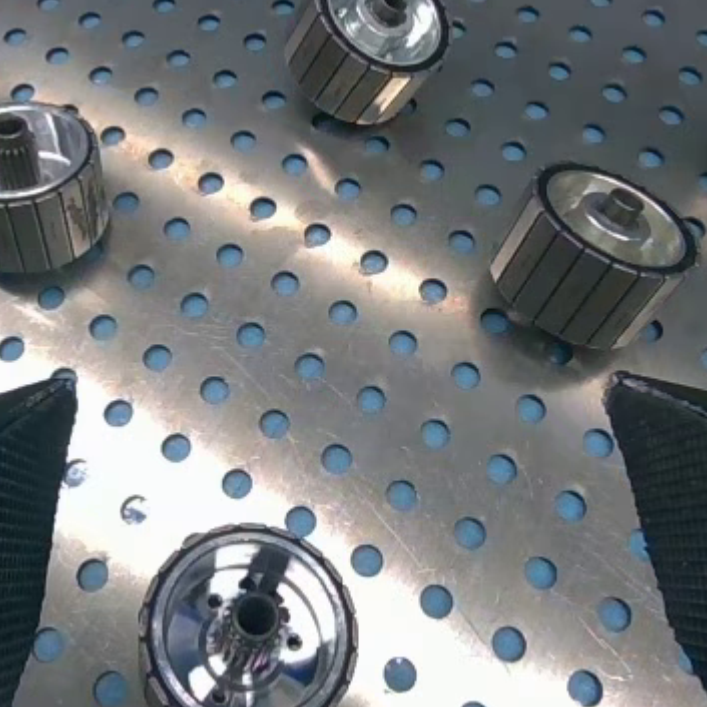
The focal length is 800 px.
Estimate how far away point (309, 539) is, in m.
0.172
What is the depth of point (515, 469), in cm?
18.2
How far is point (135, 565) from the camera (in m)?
0.169
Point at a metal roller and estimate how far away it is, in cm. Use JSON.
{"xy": [593, 253], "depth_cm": 16.6}
